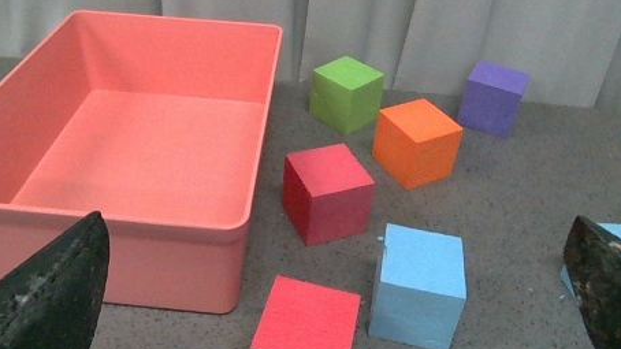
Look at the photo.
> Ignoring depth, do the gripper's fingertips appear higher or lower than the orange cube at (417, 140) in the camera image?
lower
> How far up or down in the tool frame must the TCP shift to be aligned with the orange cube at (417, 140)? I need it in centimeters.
down by 20.3
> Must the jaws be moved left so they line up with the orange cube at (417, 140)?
no
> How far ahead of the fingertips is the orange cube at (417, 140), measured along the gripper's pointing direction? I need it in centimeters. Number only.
37.6
